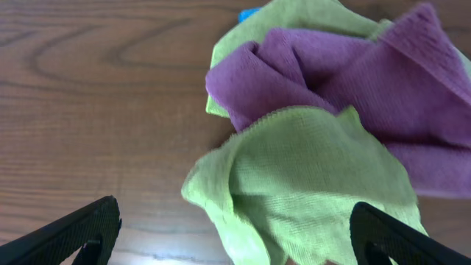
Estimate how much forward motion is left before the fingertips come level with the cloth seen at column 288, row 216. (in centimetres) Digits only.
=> 7.3
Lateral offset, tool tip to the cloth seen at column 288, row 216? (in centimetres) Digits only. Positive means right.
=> 4.4
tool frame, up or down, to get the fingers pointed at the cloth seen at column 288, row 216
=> down
